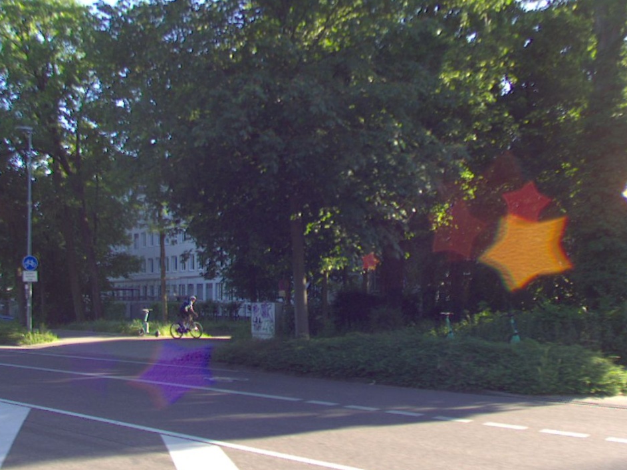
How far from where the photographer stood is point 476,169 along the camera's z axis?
21300 millimetres

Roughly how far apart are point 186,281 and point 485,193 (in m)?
53.9

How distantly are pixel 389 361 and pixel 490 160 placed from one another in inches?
415

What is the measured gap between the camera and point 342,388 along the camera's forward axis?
12.1 meters

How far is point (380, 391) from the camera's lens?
11738 mm

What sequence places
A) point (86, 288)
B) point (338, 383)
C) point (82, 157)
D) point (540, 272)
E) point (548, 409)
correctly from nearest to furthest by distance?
point (548, 409), point (338, 383), point (540, 272), point (82, 157), point (86, 288)

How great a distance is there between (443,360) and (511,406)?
2151 millimetres

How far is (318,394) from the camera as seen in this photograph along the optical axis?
432 inches

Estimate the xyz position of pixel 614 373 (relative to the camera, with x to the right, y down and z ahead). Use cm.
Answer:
(524, 237, 1187)

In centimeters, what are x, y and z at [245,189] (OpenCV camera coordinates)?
(-156, -99, 1503)

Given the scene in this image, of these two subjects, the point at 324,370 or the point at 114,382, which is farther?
the point at 324,370

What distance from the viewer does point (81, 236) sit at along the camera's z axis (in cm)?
4135

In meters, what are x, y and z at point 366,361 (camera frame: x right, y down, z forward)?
(1.03, 2.44, 13.10)

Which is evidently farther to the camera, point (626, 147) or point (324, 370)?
point (626, 147)

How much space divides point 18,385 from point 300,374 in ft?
18.6

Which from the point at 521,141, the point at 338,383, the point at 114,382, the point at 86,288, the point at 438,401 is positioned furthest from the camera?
the point at 86,288

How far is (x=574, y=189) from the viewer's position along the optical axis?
73.0 feet

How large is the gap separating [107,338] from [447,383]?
67.7 ft

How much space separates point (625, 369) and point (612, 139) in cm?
819

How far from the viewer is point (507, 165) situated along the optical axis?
22.3 metres

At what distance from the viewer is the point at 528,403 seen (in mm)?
10371

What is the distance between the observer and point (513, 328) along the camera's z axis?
55.2 feet

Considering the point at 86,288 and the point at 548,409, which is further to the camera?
the point at 86,288
